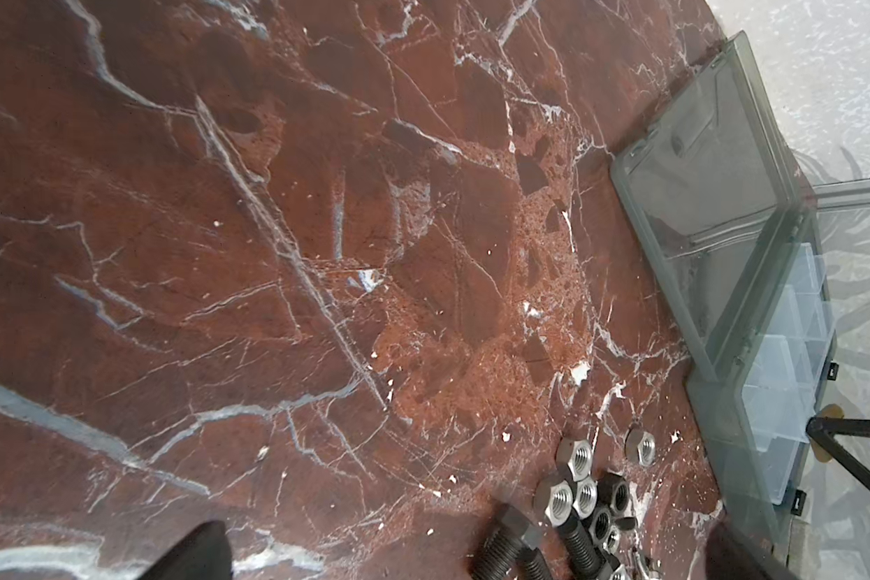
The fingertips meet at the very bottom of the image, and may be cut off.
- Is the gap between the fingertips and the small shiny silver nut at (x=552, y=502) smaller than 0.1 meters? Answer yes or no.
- no
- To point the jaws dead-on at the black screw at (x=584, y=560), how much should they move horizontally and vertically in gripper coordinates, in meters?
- right by 0.076 meters; down by 0.202 meters
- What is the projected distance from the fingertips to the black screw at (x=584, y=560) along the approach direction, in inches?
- 5.4 inches
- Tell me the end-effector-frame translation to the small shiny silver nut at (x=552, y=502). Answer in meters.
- right by 0.052 meters; down by 0.157 meters; forward by 0.143 meters
